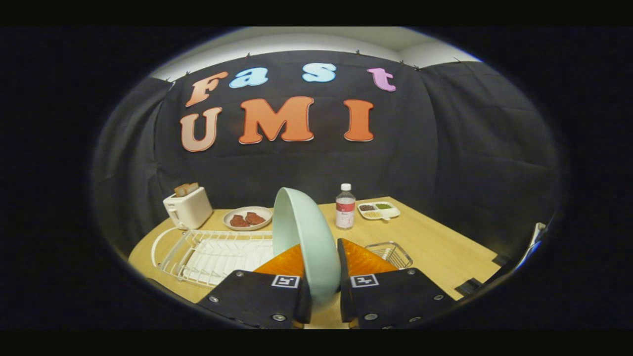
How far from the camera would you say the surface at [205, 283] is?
Along the camera's viewing axis, the surface at [205, 283] is 21.7cm out.
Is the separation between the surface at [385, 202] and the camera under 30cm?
No.
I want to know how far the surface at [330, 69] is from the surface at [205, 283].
A string stretched from the surface at [330, 69] to the surface at [205, 283] would measure 105.3cm.
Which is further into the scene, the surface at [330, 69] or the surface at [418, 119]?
Comparing how far the surface at [330, 69] and the surface at [418, 119] are from the camera, the farther is the surface at [418, 119].
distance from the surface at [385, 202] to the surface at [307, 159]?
The distance separating the surface at [385, 202] and the surface at [307, 159] is roughly 42.4cm.
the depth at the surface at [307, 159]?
The surface at [307, 159] appears at a camera distance of 72.8cm.
